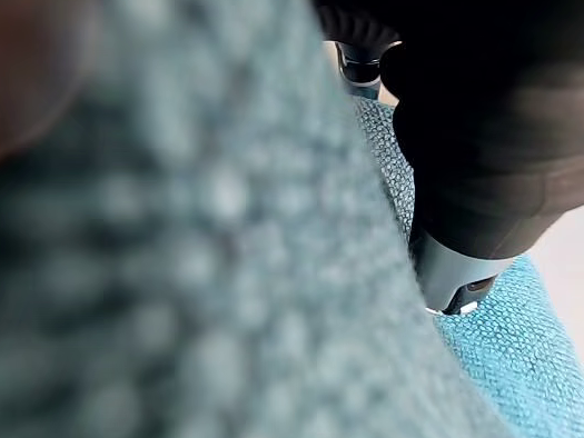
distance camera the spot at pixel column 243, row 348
around 4.7 centimeters
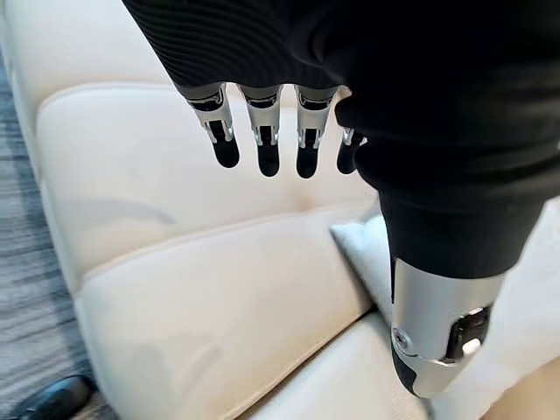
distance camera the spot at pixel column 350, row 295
around 42.7 centimeters
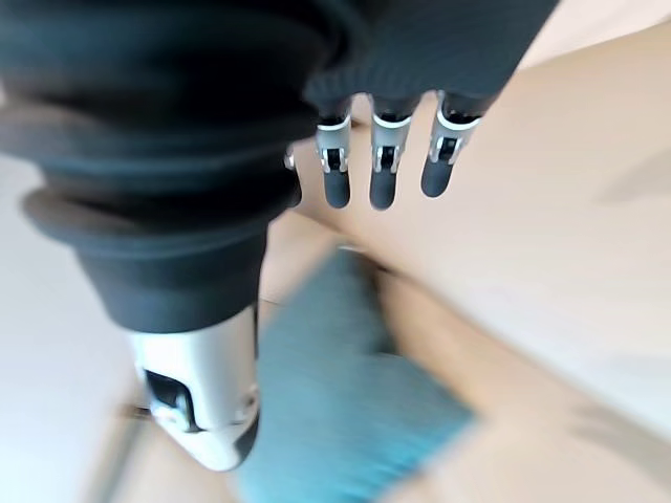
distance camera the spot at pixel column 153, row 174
around 4.6 centimeters
